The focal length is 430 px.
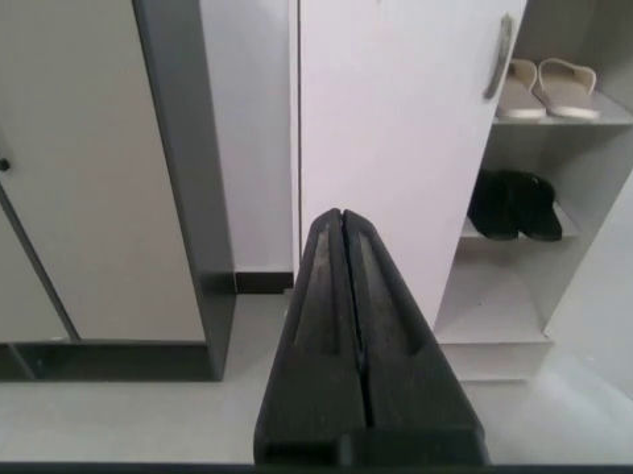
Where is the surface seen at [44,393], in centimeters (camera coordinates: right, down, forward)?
(-63.8, 36.6, 99.2)

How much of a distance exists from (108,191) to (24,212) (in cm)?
15.7

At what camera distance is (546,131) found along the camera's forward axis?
960 mm

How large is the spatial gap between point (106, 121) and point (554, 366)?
1136mm

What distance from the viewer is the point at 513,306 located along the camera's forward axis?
3.393 ft

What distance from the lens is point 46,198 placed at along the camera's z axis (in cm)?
69.0

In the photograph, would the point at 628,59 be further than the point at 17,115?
Yes

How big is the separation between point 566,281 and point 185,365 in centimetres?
84.9

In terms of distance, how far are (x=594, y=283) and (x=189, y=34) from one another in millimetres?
863

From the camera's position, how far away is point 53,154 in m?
0.642

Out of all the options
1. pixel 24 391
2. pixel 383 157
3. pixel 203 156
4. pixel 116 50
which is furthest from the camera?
pixel 24 391

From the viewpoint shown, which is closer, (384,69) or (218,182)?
(384,69)

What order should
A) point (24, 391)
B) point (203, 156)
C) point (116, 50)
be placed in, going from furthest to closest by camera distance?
point (24, 391) > point (203, 156) > point (116, 50)

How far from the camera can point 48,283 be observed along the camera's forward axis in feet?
2.650

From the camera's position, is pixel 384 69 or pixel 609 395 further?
pixel 609 395

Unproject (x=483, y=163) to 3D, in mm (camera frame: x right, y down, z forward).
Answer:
(382, -169, 1013)

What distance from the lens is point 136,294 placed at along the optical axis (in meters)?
0.831

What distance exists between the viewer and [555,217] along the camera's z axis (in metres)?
0.877

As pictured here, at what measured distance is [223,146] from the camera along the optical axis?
38.41 inches

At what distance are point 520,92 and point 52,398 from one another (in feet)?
3.828

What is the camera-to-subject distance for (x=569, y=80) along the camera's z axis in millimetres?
776

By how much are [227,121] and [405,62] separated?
1.579 feet

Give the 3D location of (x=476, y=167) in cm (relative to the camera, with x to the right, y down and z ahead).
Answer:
(24.6, -10.7, 67.9)
